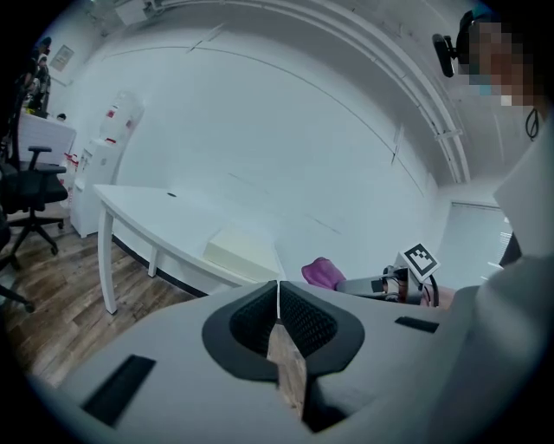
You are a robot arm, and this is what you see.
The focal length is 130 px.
Prompt: What depth would a depth sensor at the camera report for the surface at (309, 238)? Roughly is fine. Don't use digits.
Response: One hundred six centimetres

Prompt: Estimate the extra distance from the camera to the surface at (355, 244) compared with the surface at (250, 124). Roughly is fine. Don't use digits.
Response: Thirty centimetres

Prompt: From the camera's point of view, is the surface at (270, 107) or the surface at (354, 292) farther away?
Response: The surface at (270, 107)

